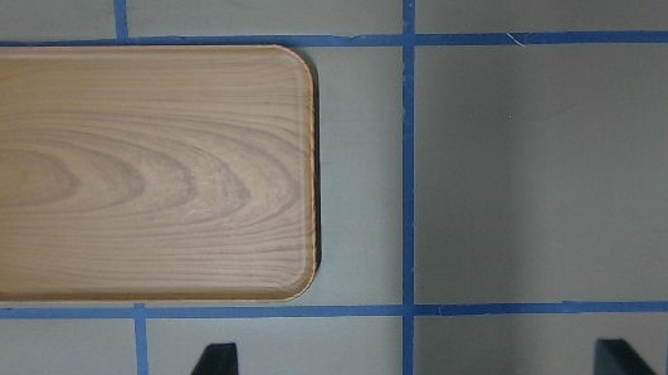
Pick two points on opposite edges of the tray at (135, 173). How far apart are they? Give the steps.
Actual size ≈ 22.4 cm
Opposite edges: (139, 47), (139, 300)
Apparent size = 300 - 47 = 253 px
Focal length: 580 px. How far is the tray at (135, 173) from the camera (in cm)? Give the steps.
Depth = focal length × actual size / apparent size = 580 × 22.4 / 253 = 51.4 cm
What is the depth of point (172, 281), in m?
0.52
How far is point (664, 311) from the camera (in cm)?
52.7
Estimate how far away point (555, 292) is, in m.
0.53
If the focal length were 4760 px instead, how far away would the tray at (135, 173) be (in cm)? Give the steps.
Depth = focal length × actual size / apparent size = 4760 × 22.4 / 253 = 421.4 cm
